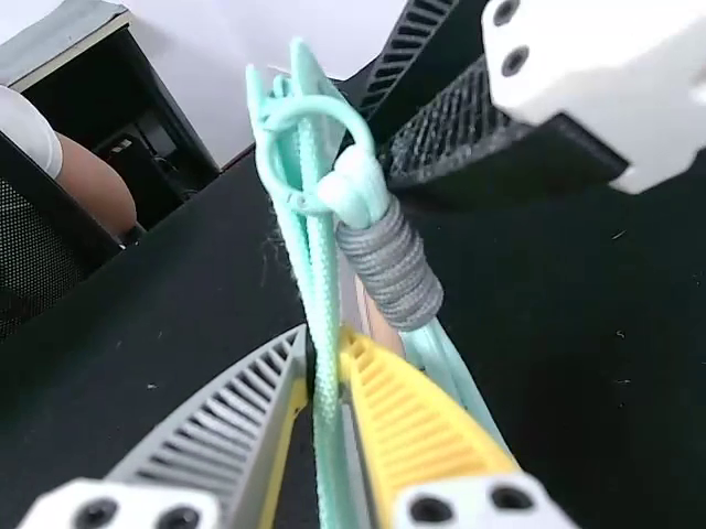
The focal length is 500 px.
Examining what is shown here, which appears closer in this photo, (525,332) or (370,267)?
(370,267)

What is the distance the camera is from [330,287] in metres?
0.115

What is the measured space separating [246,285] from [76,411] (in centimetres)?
15.6

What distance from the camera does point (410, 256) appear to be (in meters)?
0.113

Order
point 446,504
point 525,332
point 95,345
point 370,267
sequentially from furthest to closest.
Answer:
point 95,345 > point 525,332 > point 370,267 > point 446,504

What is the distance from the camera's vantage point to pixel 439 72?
0.398ft

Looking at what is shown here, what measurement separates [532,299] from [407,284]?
8.55 inches

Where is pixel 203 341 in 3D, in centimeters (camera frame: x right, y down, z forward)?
(-10.3, 6.3, 37.8)

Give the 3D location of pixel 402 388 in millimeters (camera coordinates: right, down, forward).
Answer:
(12, 26, 101)

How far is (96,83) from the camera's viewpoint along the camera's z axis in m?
1.332

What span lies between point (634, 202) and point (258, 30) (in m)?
1.351

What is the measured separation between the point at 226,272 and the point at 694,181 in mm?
339

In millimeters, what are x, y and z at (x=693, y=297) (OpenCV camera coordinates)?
(190, 21, 272)

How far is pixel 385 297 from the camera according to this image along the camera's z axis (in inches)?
4.54

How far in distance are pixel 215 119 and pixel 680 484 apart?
1748 millimetres

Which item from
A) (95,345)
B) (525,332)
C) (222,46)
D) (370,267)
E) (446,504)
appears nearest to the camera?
(446,504)

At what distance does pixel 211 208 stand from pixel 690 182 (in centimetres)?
38.4

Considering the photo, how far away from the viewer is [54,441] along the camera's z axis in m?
0.368

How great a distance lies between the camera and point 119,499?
69mm

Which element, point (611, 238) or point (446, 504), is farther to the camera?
point (611, 238)

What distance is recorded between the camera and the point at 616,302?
28.5 cm

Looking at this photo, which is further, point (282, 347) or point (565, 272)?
point (565, 272)

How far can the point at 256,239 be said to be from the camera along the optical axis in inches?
17.01
